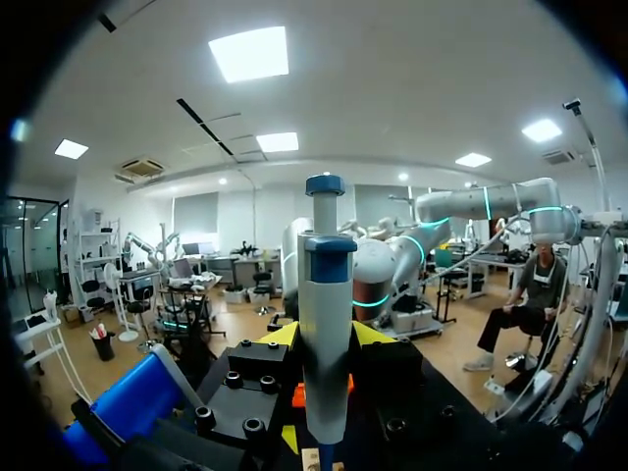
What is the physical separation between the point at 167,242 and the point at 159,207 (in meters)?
3.316

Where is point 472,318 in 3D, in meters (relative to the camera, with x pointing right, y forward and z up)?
(2.066, 2.234, -1.011)

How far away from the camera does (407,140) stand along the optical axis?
9.343ft

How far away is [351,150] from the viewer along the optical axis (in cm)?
339.4

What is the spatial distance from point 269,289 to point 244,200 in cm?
286.7

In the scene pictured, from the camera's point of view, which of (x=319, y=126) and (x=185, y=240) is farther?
(x=185, y=240)

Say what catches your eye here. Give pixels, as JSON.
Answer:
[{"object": "pipette", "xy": [326, 335]}]

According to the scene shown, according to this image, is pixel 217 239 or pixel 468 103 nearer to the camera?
pixel 468 103

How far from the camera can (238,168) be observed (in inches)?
138.60

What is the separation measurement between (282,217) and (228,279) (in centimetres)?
215.2

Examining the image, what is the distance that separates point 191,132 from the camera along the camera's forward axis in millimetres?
2063

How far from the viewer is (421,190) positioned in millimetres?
5498

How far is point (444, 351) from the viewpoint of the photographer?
1642mm

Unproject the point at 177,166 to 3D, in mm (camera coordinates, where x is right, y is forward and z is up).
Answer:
(-2790, 3025, 1514)

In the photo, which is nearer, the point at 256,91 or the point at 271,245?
the point at 256,91

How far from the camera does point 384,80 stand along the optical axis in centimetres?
149.0

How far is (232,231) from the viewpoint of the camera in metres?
5.111

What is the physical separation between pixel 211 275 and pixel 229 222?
3359mm
